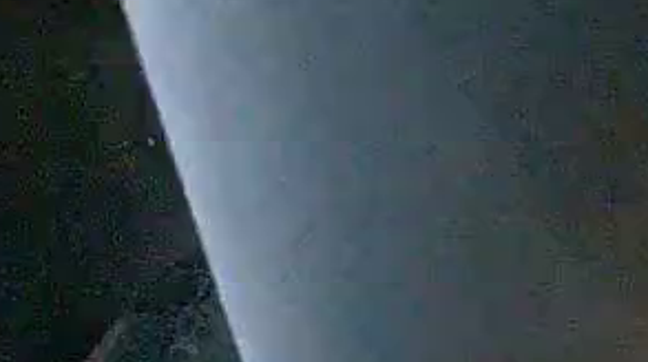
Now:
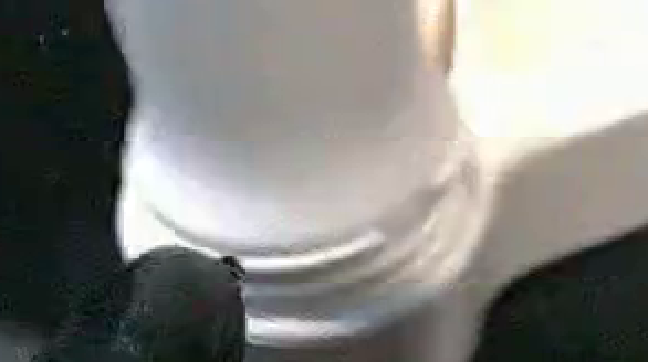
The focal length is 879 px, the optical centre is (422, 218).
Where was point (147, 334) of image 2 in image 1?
on the gripper
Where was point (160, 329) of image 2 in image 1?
on the gripper
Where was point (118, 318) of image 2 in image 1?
on the gripper
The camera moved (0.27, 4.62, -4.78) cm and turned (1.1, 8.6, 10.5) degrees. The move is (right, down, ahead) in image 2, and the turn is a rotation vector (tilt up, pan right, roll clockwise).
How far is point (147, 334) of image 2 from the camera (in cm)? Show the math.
In image 1: it moves with the camera, so can't triangulate
Estimated depth ≈ 7.6 cm
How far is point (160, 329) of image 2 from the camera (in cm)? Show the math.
In image 1: it moves with the camera, so can't triangulate
Estimated depth ≈ 7.7 cm
